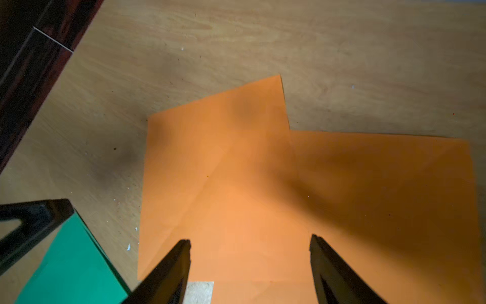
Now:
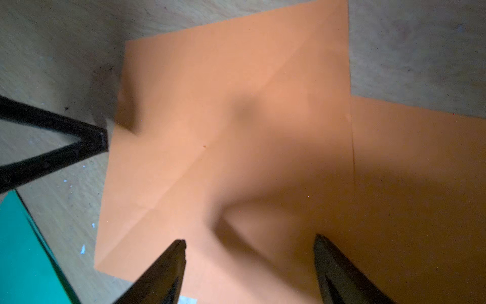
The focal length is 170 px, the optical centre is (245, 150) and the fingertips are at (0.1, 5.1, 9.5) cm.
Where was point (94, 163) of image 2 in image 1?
[135, 185]
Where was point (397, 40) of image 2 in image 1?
[321, 94]
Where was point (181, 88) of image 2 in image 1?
[189, 139]
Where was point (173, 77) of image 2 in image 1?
[183, 133]
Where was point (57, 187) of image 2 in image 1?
[108, 205]
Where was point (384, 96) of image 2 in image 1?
[316, 127]
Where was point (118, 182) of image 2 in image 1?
[153, 196]
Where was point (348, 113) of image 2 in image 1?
[290, 141]
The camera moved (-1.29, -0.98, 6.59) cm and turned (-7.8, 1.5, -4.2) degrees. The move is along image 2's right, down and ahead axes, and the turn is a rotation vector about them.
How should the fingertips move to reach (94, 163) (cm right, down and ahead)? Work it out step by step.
Same point in image 1: (135, 185)
Lens distortion: small
Corrected for the turn = (135, 185) rotated by (7.8, -1.5, 4.2) degrees = (129, 154)
Disparity in x = 129 - 94 = 35 px
Pixels from centre = 129 - 245 = -116 px
Depth = (focal length * move right - pixels from centre * move ahead) / disparity = (170 * (-1.29) - (-116) * 6.59) / 35 = (-219.3 - (-764.44)) / 35 = 545.14 / 35 = 15.6 cm
Right of the camera = (x - centre x) * depth / focal length = (94 - 245) * 15.6 / 170 = -13.9 cm
Down from the camera = (y - centre y) * depth / focal length = (163 - 150) * 15.6 / 170 = 1.2 cm
From the fingertips = (right, down, depth) - fingertips = (-13.9, 1.2, 15.6) - (0.1, 5.1, 9.5) = (-14.0, -3.9, 6.1) cm
Would the fingertips close on that exact spot? no
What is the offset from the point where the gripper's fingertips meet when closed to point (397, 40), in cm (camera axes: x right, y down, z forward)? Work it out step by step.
Same point in image 1: (321, 94)
Lens distortion: small
Corrected for the turn = (321, 94) rotated by (7.8, -1.5, 4.2) degrees = (325, 74)
Disparity in x = 325 - 397 = -72 px
Pixels from centre = 325 - 245 = 80 px
Depth = (focal length * move right - pixels from centre * move ahead) / disparity = (170 * (-1.29) - 80 * 6.59) / (-72) = (-219.3 - 527.2) / (-72) = -746.5 / (-72) = 10.4 cm
Right of the camera ~ 9.3 cm
Down from the camera ~ -6.3 cm
From the fingertips = (right, down, depth) - fingertips = (9.3, -6.3, 10.4) - (0.1, 5.1, 9.5) = (9.2, -11.4, 0.9) cm
Would the fingertips close on that exact spot? no
